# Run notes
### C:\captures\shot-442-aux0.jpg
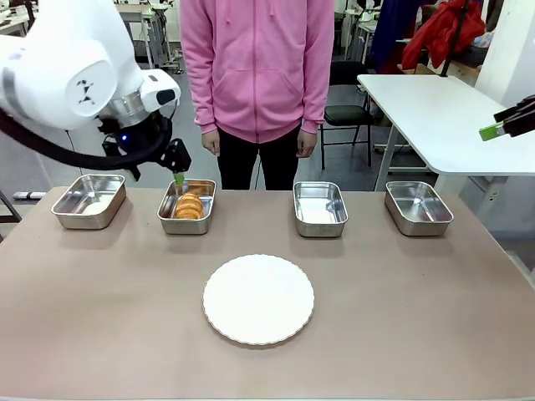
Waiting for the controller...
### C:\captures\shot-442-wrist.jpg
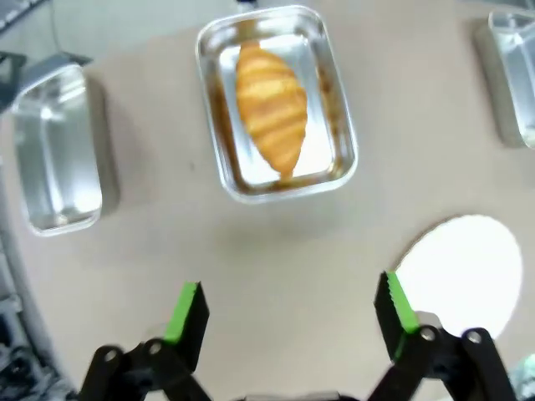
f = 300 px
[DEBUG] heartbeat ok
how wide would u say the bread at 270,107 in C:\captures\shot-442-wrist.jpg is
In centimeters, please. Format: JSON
{"estimate_cm": 7}
